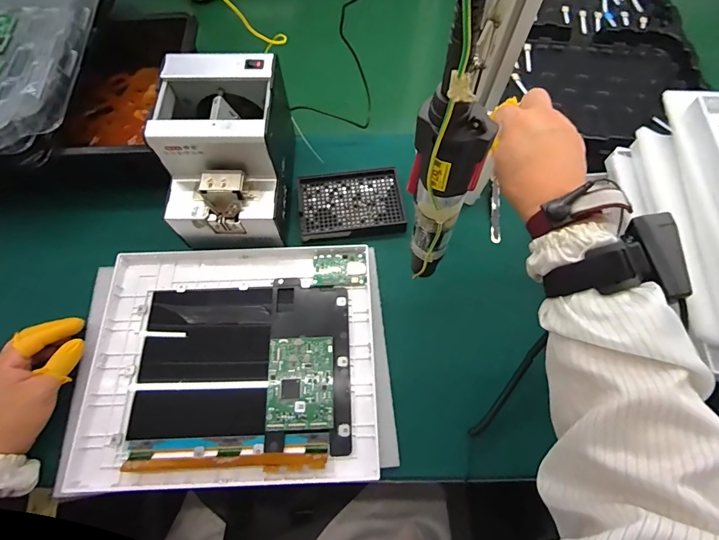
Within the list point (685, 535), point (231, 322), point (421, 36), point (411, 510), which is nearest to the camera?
point (685, 535)

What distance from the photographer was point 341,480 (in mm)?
373

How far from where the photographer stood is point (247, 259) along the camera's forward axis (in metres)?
0.480

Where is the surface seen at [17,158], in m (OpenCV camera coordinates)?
(-0.403, -0.132, 0.445)

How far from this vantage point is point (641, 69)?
601mm

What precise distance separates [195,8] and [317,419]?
32.80 inches

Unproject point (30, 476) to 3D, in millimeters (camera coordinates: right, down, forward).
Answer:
(-320, 201, 367)

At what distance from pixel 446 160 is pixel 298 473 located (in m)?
0.330

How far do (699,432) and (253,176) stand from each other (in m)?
0.448

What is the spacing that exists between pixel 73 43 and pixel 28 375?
418mm

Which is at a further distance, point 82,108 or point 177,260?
point 82,108

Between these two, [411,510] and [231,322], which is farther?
[231,322]

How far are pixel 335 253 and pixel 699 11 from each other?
108.0 cm

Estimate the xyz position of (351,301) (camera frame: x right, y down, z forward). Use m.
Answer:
(-0.010, 0.038, 0.452)

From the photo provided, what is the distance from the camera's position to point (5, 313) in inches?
26.79

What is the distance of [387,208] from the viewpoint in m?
0.504

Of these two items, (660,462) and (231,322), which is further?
(231,322)

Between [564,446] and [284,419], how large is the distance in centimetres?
25.9

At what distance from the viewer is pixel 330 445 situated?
1.272 ft

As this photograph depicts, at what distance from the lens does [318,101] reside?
94.5 cm

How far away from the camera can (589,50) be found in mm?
617

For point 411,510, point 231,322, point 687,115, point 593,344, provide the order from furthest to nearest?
1. point 231,322
2. point 411,510
3. point 687,115
4. point 593,344

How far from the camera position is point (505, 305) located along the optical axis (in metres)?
0.489
